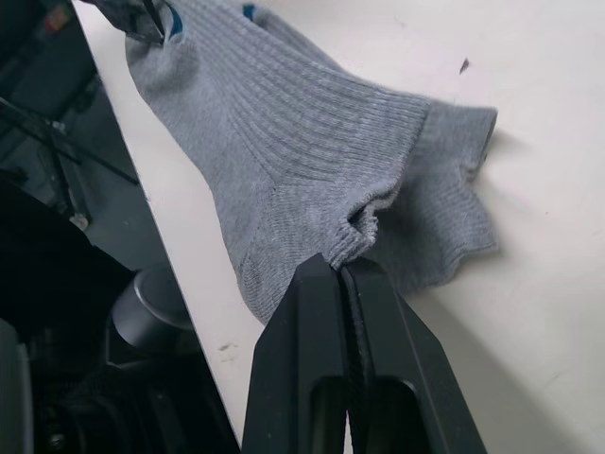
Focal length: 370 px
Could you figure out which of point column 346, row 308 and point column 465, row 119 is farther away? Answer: point column 465, row 119
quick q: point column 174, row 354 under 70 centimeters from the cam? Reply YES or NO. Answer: YES
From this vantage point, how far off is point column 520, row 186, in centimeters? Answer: 12.6
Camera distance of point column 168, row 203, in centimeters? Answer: 21.4
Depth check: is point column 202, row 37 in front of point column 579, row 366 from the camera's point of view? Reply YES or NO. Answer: NO
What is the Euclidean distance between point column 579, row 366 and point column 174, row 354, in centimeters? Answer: 28.3
